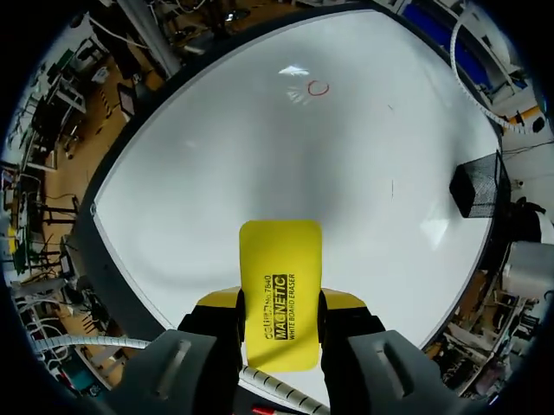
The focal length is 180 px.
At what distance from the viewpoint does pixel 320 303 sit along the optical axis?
89 mm

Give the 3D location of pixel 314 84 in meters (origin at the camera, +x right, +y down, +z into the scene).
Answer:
(0.044, -0.171, 0.198)

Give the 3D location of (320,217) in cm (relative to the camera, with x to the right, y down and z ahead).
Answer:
(4.1, 0.6, 19.0)

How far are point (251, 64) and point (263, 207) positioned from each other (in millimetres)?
213

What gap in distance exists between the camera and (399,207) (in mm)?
192

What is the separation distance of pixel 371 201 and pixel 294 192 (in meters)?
0.090

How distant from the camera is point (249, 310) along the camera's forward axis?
0.286 feet

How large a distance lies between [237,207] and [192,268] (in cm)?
9.0

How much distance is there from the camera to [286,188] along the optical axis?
0.627ft

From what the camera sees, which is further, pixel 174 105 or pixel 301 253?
pixel 174 105

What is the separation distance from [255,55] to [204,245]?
28.0 cm

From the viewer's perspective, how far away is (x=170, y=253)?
0.185 meters

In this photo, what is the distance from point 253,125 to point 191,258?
0.554 feet

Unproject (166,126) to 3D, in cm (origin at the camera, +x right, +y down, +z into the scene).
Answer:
(-15.7, -11.6, 19.3)

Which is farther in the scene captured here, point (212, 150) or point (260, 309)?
point (212, 150)

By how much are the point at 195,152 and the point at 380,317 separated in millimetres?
313

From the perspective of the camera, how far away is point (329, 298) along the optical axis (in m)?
0.085

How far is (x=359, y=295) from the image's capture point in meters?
0.186

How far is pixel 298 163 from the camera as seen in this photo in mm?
192

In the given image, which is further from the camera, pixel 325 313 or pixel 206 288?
pixel 206 288

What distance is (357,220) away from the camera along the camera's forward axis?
0.624 feet
